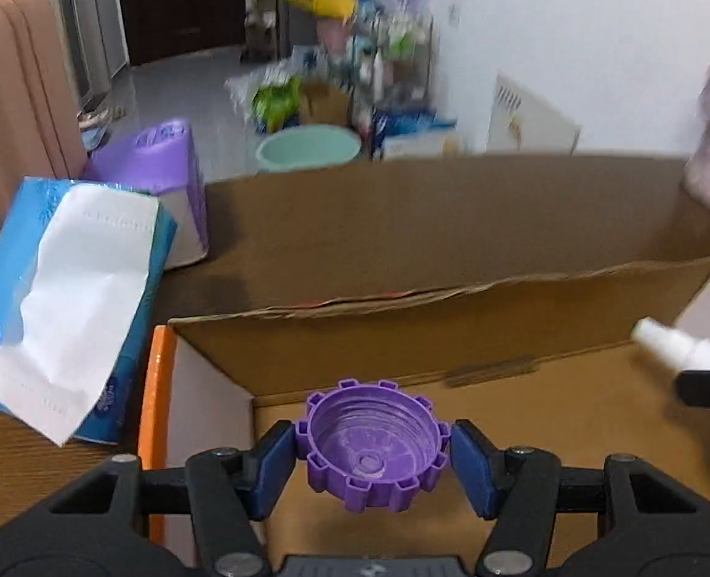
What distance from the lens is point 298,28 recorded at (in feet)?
8.07

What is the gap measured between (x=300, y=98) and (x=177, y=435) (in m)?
2.23

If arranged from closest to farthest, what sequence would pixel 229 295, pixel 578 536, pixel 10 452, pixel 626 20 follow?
pixel 578 536
pixel 10 452
pixel 229 295
pixel 626 20

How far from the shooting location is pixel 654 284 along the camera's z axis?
0.757 ft

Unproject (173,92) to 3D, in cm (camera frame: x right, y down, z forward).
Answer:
(-134.3, -145.9, 300.5)

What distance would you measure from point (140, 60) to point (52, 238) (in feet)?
15.02

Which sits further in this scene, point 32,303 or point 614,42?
point 614,42

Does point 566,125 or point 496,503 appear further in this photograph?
point 566,125

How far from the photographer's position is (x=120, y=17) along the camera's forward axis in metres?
3.37

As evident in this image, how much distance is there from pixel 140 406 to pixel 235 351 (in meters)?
0.08

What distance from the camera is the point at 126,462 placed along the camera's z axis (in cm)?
8.8

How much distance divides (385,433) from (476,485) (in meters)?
0.06

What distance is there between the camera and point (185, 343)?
19.2 centimetres

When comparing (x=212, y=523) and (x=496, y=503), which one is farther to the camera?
(x=496, y=503)

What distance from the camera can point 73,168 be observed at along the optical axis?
12.32 inches

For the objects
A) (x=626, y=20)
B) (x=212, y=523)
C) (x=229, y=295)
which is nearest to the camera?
(x=212, y=523)

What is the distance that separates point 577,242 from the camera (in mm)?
349

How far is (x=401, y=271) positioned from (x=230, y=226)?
0.14 metres

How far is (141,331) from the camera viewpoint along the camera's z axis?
0.708ft

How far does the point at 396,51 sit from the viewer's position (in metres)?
1.62

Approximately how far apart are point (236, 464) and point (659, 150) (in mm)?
948

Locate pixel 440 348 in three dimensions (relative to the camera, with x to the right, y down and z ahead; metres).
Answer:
(0.044, 0.030, 0.231)

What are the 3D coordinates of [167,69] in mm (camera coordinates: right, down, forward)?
(-1679, -1967, 3544)
